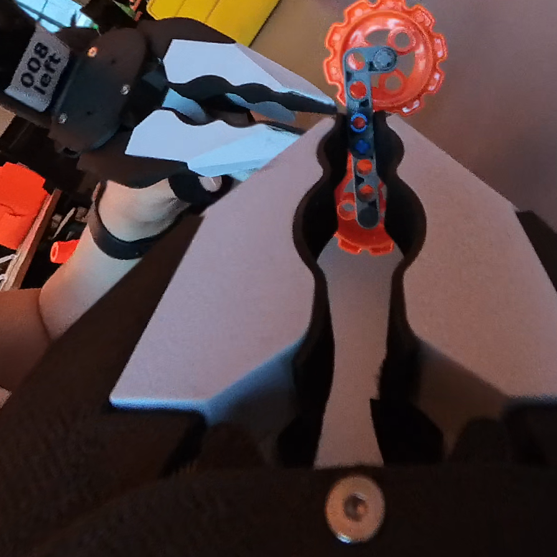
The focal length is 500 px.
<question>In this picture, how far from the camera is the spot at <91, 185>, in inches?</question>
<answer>103.6</answer>
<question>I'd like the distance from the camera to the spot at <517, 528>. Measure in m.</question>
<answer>0.053</answer>
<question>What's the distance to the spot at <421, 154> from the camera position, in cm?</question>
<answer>10.5</answer>
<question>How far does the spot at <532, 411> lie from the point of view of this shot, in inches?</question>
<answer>2.5</answer>
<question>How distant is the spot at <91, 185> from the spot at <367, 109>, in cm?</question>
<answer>269.7</answer>
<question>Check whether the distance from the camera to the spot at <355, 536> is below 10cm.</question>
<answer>Yes.</answer>
